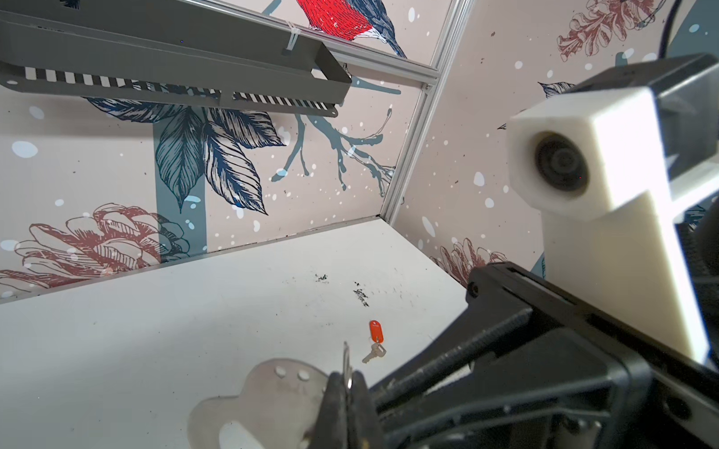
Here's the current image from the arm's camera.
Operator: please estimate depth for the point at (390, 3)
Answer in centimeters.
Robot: 63.5
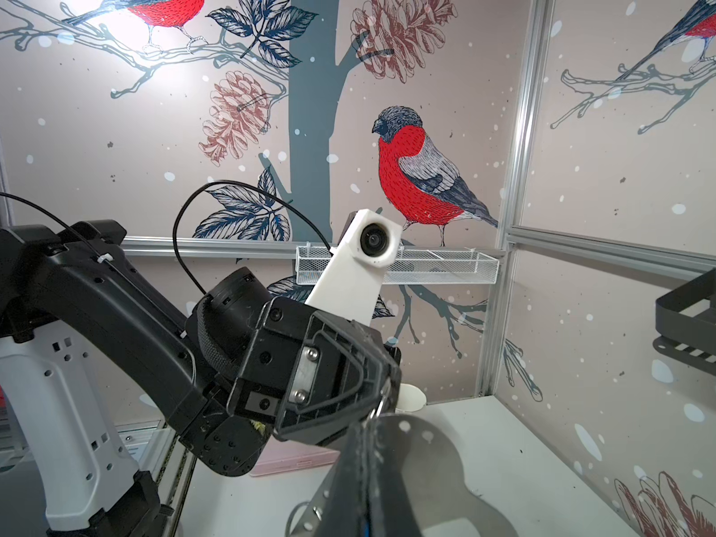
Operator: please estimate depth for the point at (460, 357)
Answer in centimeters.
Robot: 84.1
